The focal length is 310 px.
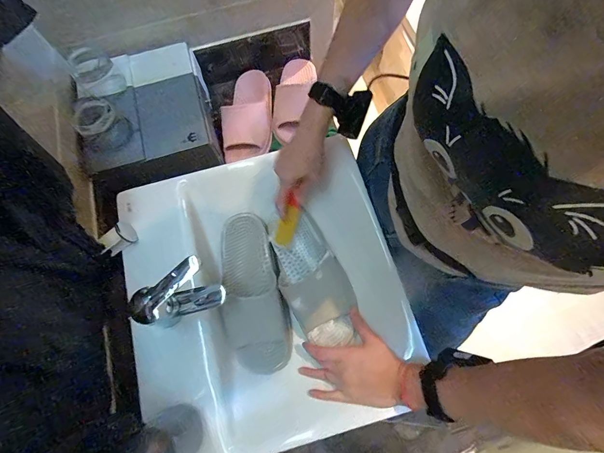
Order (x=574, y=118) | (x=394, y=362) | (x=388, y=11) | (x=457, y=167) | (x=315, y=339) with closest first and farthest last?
(x=574, y=118), (x=457, y=167), (x=388, y=11), (x=394, y=362), (x=315, y=339)

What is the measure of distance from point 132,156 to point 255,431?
0.503 m

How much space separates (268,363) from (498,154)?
0.450m

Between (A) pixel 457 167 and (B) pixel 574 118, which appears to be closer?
(B) pixel 574 118

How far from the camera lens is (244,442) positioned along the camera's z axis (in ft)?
1.424

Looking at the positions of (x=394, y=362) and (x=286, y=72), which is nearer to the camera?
(x=394, y=362)

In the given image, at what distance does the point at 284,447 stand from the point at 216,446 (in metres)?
0.096

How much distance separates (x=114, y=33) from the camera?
0.580 meters

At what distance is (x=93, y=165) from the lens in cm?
53.3

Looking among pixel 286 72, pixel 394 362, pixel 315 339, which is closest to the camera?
pixel 394 362

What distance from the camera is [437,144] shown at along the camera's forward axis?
22.2 centimetres

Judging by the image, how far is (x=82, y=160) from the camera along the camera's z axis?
52.5cm

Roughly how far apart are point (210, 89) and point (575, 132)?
72.4cm

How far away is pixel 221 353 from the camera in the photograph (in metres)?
0.499

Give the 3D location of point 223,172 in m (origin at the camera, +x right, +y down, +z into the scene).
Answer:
(-0.141, -0.096, 0.551)

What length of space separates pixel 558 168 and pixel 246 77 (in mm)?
691

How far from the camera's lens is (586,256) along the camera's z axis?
17.6 centimetres

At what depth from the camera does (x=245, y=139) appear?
0.648 meters

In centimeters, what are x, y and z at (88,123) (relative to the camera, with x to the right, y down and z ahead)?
(-37.0, -17.9, 53.4)

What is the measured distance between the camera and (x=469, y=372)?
337 mm

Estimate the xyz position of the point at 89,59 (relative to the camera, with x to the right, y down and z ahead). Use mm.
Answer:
(-394, -310, 573)

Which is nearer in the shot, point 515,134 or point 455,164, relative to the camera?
point 515,134

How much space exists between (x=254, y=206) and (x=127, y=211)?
215 millimetres
